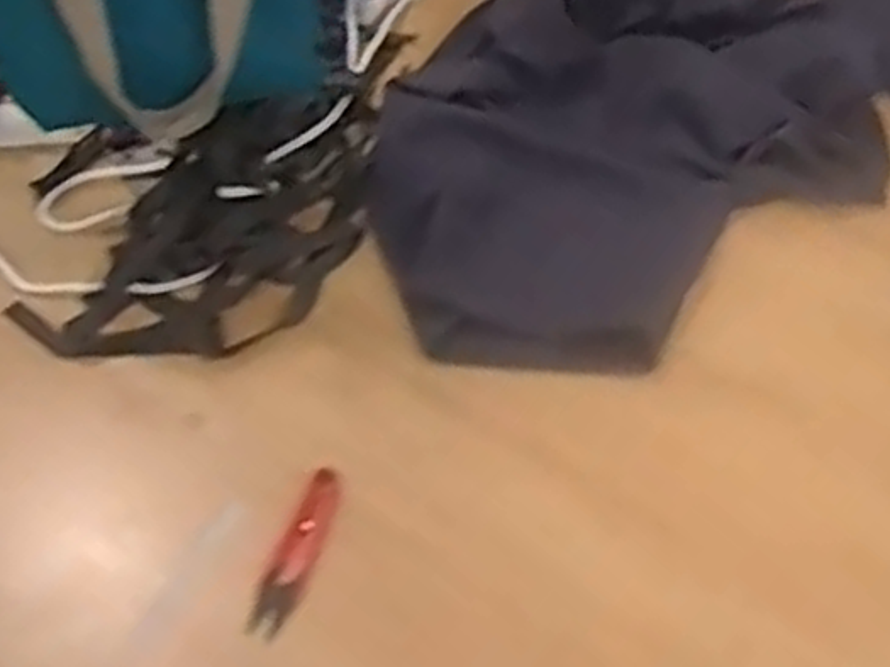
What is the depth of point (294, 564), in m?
0.68
